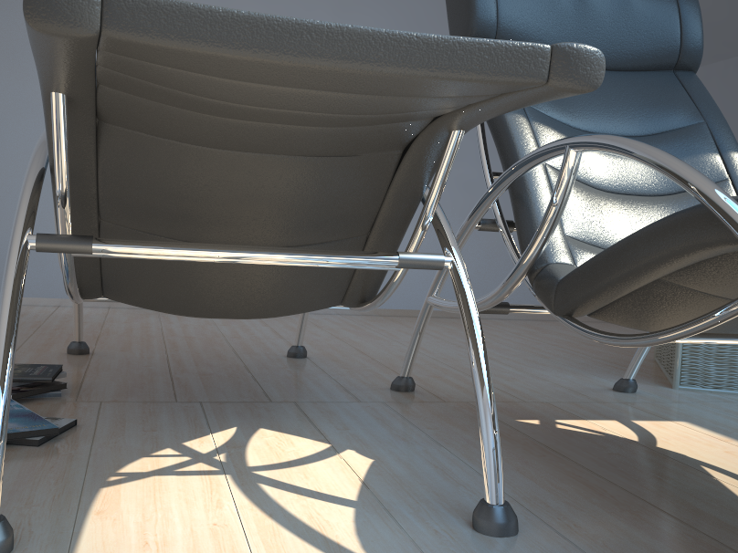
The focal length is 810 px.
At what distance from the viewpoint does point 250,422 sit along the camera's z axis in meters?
1.92

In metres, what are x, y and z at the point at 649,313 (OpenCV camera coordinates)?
(0.56, 0.07, 1.62)

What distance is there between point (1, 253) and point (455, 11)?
114 inches

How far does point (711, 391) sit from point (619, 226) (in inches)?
43.7

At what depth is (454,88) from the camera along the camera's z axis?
937mm

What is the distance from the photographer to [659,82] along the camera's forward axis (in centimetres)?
227

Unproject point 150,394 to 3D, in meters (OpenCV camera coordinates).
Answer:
(-0.59, 0.32, 2.17)

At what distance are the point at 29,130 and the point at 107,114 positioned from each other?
3104mm

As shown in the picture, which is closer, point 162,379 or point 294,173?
point 294,173

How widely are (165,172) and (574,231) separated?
3.02 ft

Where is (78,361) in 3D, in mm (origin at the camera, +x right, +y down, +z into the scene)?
(-940, 276, 2596)

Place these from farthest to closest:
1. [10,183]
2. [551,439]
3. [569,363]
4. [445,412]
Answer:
[10,183] → [569,363] → [445,412] → [551,439]

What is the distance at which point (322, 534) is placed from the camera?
1.24 meters

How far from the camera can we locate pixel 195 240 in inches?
63.2

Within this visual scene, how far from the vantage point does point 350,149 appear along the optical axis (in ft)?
4.62

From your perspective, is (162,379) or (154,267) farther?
(162,379)

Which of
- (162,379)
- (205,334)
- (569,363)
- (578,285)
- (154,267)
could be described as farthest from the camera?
(205,334)

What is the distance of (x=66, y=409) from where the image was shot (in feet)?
6.38

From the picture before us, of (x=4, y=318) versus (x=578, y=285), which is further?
(x=578, y=285)

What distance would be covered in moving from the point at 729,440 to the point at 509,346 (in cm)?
161

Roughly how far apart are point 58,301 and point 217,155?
311 centimetres

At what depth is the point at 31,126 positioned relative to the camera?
4.08 metres

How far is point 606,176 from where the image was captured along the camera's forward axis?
2002 millimetres
